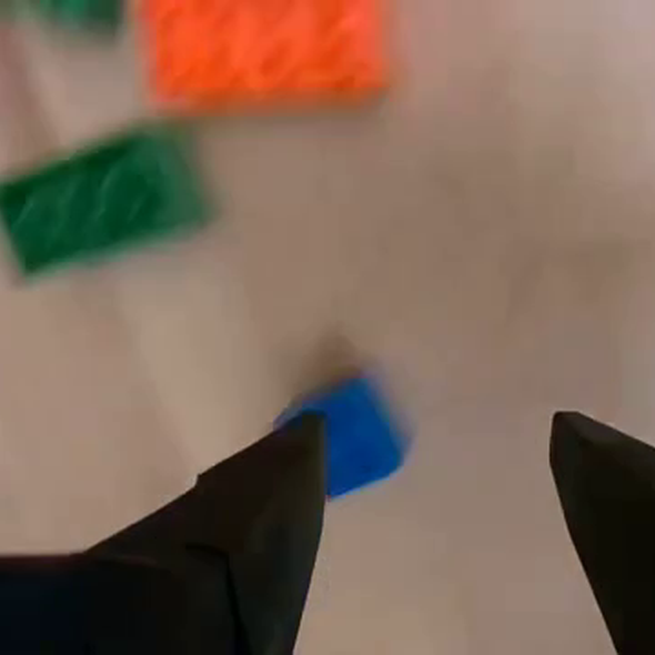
If every pixel's x is replaced by image width minus x, does the green block near [111, 199] then sit to the left or right of the orange block near [237, 51]?
A: right
B: left
A

After rotating the frame by 180°, which direction from the green block near [111, 199], right or left, would you look to find the orange block near [237, 51]?
A: right
B: left
B

